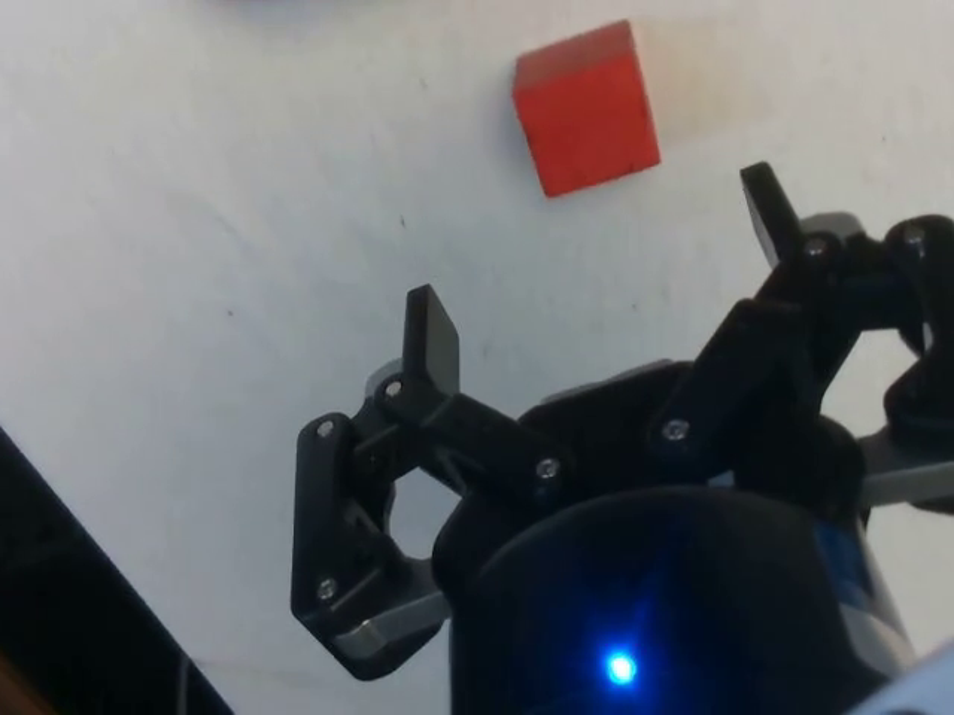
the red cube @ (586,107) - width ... 0.05 m.
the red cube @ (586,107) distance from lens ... 0.36 m.
